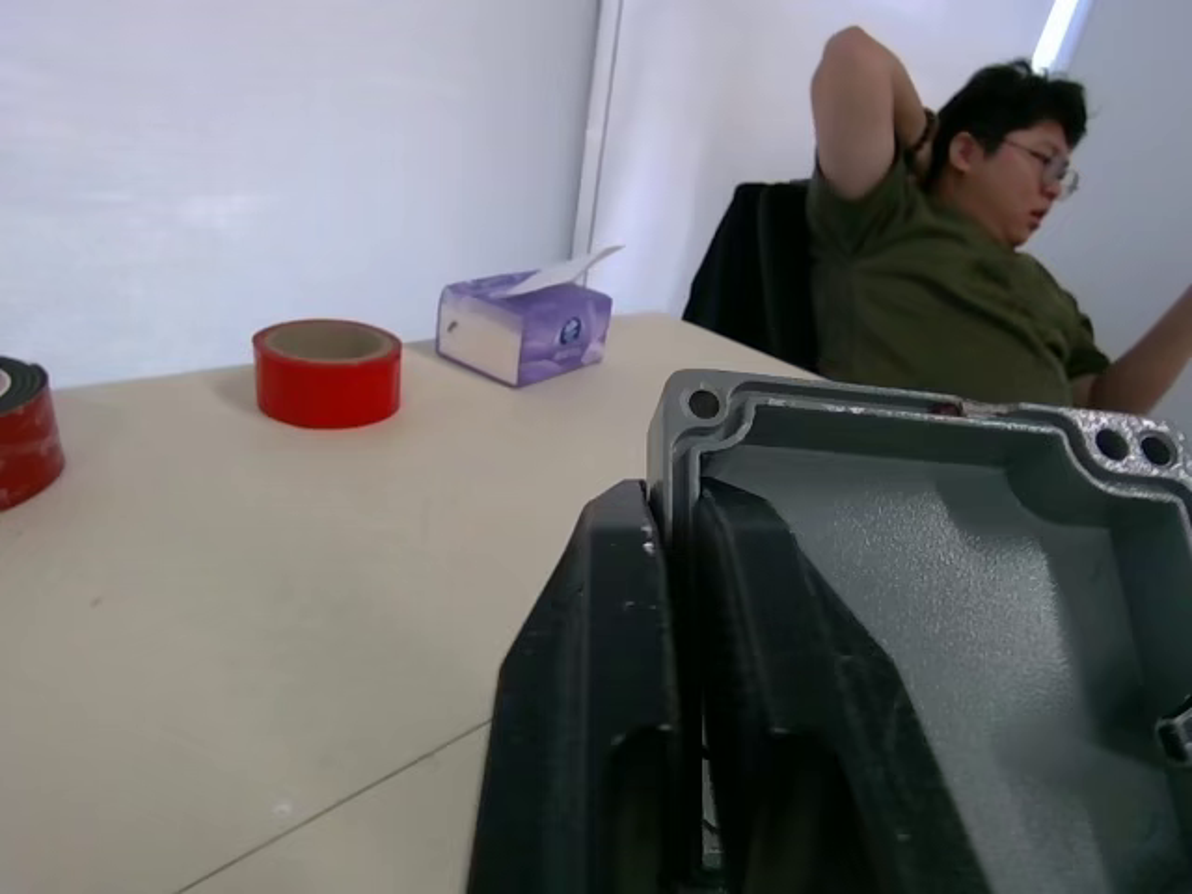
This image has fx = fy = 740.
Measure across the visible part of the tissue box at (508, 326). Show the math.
Real size: about 15.3 cm
Edge pixels: (437, 313), (604, 344)
Size in pixels = sqrt((604 - 437)^2 + (344 - 313)^2) = 170 px
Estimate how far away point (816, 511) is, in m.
0.10
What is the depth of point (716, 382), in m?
0.10
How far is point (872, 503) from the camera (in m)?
0.11
